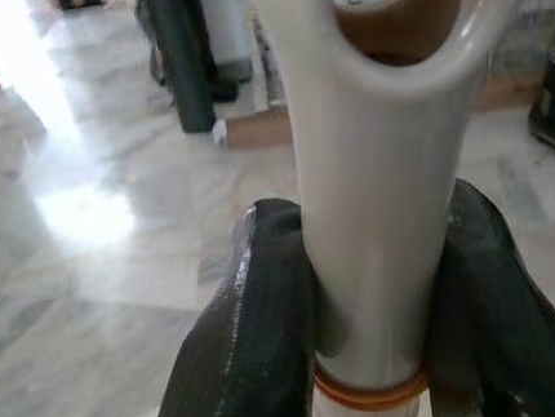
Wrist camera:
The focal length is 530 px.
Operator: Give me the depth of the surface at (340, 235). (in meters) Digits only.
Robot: 0.068
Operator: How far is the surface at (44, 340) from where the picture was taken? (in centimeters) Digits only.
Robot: 112.9
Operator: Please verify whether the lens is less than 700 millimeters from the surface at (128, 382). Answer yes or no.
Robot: no
